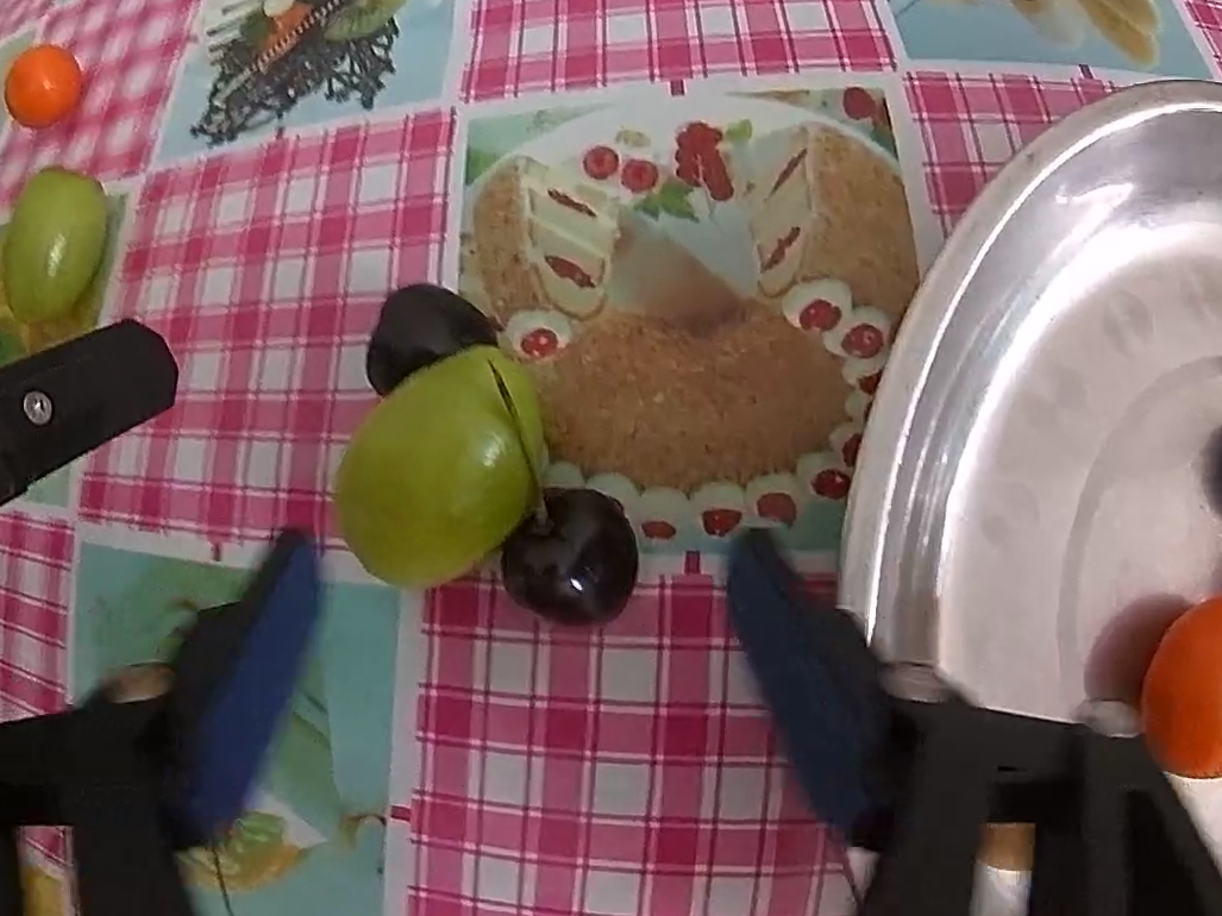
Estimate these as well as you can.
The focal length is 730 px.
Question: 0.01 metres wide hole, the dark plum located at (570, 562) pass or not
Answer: No

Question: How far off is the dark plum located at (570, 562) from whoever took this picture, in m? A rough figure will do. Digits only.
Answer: 0.14

